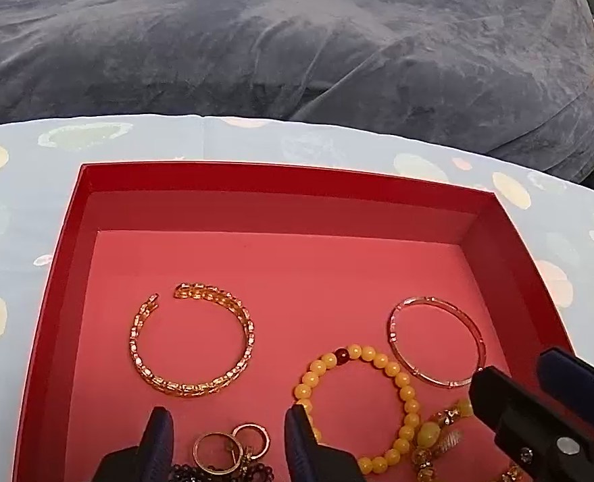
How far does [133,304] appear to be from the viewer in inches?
7.58

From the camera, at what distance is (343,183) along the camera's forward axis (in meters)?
0.227

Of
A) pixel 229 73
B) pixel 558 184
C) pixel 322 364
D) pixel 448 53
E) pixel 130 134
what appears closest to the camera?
pixel 322 364

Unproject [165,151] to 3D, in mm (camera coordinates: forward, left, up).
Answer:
(285, 92, 67)

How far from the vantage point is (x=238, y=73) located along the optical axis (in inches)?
26.95

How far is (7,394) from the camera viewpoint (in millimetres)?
146

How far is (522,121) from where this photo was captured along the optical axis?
0.843 m

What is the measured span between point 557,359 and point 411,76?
73.8 centimetres

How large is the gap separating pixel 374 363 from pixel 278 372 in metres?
0.050

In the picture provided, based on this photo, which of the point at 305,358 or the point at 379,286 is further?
the point at 379,286

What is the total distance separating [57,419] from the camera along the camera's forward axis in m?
0.131

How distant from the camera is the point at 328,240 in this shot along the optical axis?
25.1 centimetres

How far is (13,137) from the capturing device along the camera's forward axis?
0.893 ft

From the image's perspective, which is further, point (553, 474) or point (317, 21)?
point (317, 21)

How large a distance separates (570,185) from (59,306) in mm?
516

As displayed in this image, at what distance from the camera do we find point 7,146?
26.4cm

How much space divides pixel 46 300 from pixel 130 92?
2.034 ft

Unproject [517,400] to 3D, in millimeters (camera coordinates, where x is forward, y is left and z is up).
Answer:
(110, -71, -45)

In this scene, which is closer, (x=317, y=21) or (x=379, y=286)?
(x=379, y=286)

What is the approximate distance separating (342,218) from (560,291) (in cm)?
19.3

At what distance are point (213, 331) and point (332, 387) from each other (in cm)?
6.3

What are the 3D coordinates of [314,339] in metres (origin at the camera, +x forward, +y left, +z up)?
(0.203, -0.009, -0.048)

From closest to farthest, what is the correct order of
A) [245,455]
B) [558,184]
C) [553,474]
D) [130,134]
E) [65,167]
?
[553,474], [245,455], [65,167], [130,134], [558,184]
